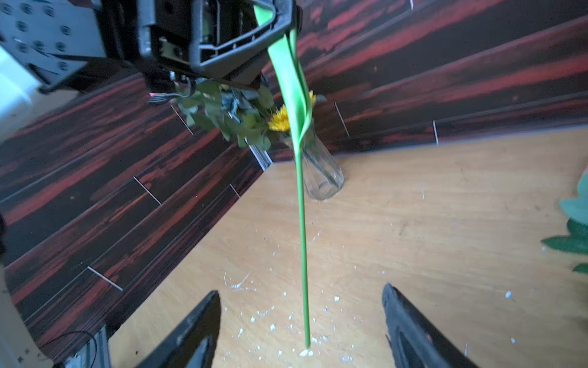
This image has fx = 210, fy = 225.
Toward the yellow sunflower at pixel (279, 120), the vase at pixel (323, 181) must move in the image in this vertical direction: up.
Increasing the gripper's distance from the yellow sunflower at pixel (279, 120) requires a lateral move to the right.
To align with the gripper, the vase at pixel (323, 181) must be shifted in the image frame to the left.
